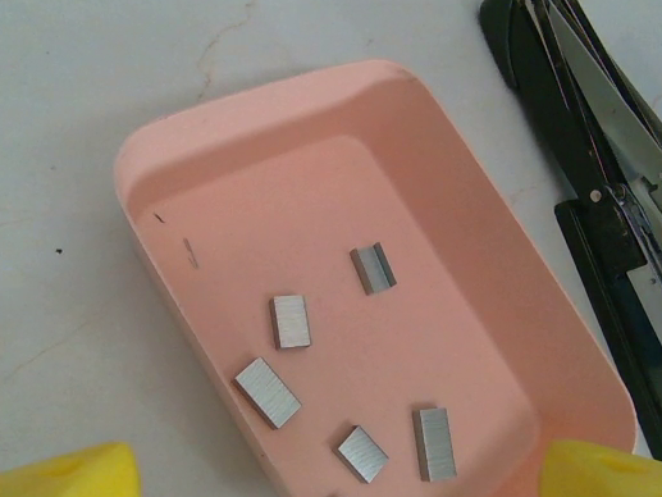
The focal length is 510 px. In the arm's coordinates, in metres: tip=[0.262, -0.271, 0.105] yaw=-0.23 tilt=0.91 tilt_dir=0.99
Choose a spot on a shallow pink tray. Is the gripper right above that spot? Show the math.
Shallow pink tray: at (277, 177)
Where the gripper would land: (231, 476)
Error right in the picture ≈ 0.010 m
Error up in the picture ≈ 0.116 m
Picture right, in the arm's axes = (cos(yaw), sin(yaw)) = (cos(-0.23), sin(-0.23)) = (0.974, -0.228)
Picture up, in the arm's axes = (-sin(yaw), cos(yaw)) = (0.228, 0.974)
Move = error right · picture right + error up · picture up = 0.010 · (0.974, -0.228) + 0.116 · (0.228, 0.974) = (0.036, 0.111) m
New position = tip + move = (0.262, -0.271) + (0.036, 0.111) = (0.298, -0.160) m
Distance to move = √(0.036² + 0.111²) = 0.117 m
Lined up (within 0.02 m)? 0.117 ≥ 0.02, so no
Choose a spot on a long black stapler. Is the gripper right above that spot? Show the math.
Long black stapler: at (651, 232)
Where the gripper would land: (231, 476)
Error right in the picture ≈ 0.196 m
Error up in the picture ≈ 0.114 m
Picture right, in the arm's axes = (cos(yaw), sin(yaw)) = (cos(-0.23), sin(-0.23)) = (0.974, -0.228)
Picture up, in the arm's axes = (-sin(yaw), cos(yaw)) = (0.228, 0.974)
Move = error right · picture right + error up · picture up = 0.196 · (0.974, -0.228) + 0.114 · (0.228, 0.974) = (0.217, 0.066) m
New position = tip + move = (0.262, -0.271) + (0.217, 0.066) = (0.479, -0.205) m
Distance to move = √(0.217² + 0.066²) = 0.227 m
Lined up (within 0.02 m)? 0.227 ≥ 0.02, so no
